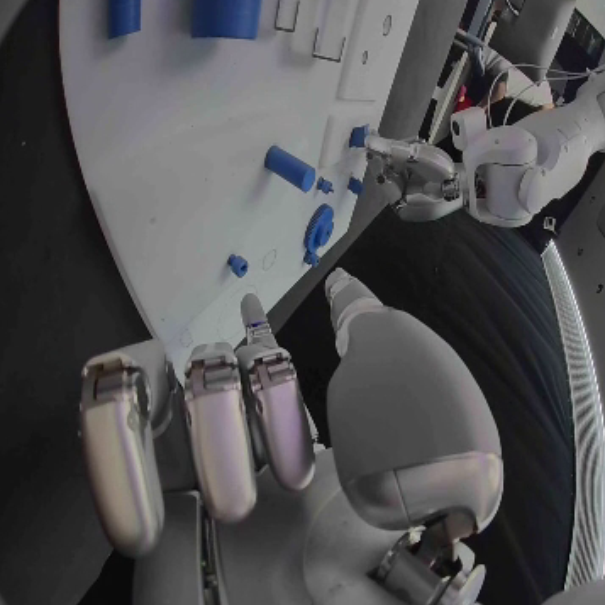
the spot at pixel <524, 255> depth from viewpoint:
64.9 inches
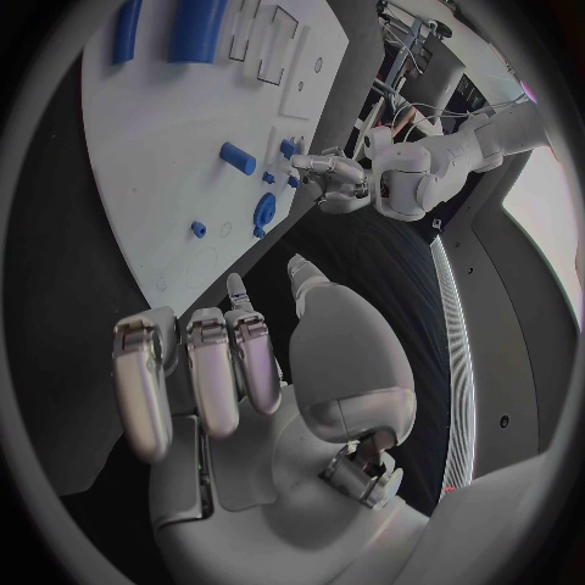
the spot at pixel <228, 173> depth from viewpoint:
6.4 inches
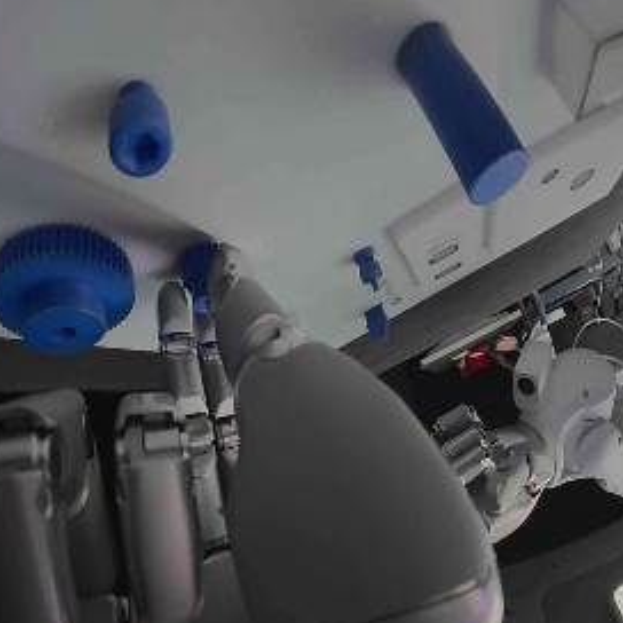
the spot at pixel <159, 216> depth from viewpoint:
4.1 inches
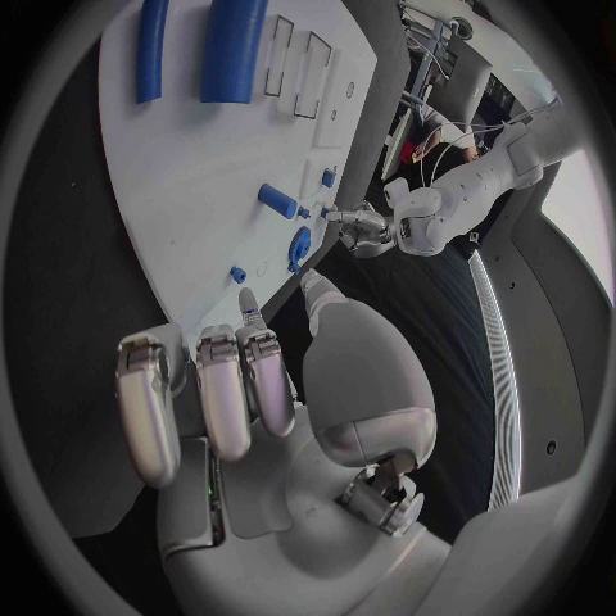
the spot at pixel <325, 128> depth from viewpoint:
7.3 inches
